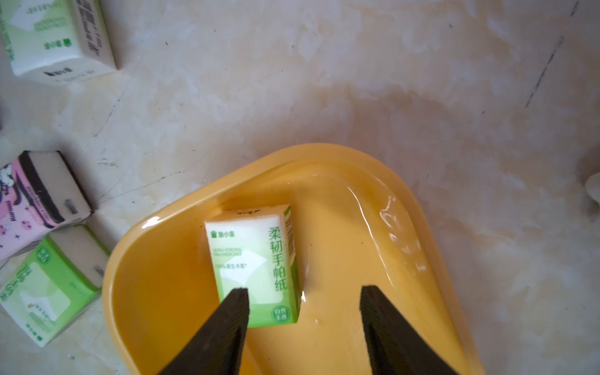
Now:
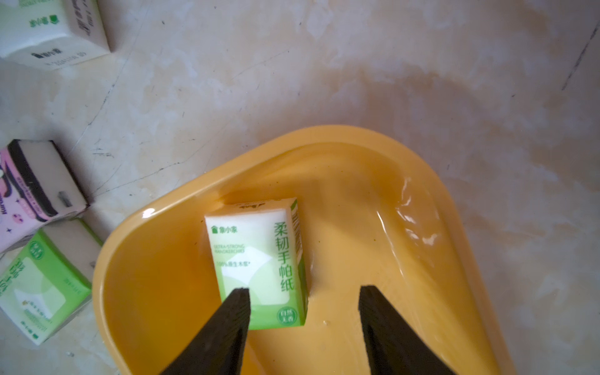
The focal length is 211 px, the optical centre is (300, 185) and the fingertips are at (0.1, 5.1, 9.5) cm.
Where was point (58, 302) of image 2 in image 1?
[63, 304]
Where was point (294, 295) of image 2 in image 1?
[287, 294]
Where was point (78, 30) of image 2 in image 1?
[88, 51]
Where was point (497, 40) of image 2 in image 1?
[468, 63]
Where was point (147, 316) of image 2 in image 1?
[150, 315]
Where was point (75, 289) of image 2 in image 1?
[80, 292]
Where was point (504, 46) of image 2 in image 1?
[474, 68]
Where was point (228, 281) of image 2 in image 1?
[226, 282]
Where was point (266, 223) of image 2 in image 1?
[262, 228]
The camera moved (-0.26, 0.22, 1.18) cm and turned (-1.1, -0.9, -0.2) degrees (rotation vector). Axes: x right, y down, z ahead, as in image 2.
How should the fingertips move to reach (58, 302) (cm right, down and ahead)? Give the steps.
Match in image 1: (63, 304)
Lens distortion: small
Corrected for the turn = (63, 304) rotated by (1.1, 0.9, 0.2) degrees = (72, 296)
Parallax in x = 72 − 58 = 14 px
Pixels from centre = 72 − 300 = -228 px
Depth = (focal length × move right − pixels from centre × move ahead) / parallax = (211 × (-0.26) − (-228) × 1.18) / 14 = (-54.86 − (-269.04)) / 14 = 214.18 / 14 = 15.3 cm
Right of the camera ≈ -17.6 cm
Down from the camera ≈ 7.9 cm
Offset = (right, down, depth) − fingertips = (-17.6, 7.9, 15.3) − (0.1, 5.1, 9.5) = (-17.7, 2.8, 5.8) cm
Between the fingers? no
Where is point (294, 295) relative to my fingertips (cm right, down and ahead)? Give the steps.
Match in image 1: (287, 294)
Lens distortion: small
Corrected for the turn = (287, 294) rotated by (1.1, 0.9, 0.2) degrees = (290, 289)
Parallax in y = 289 − 295 = -6 px, too small to triangulate
Depth by eye ≈ 12.3 cm
Right of the camera ≈ -0.4 cm
Down from the camera ≈ 6.0 cm
Offset = (right, down, depth) − fingertips = (-0.4, 6.0, 12.3) − (0.1, 5.1, 9.5) = (-0.5, 0.9, 2.8) cm
Between the fingers? no
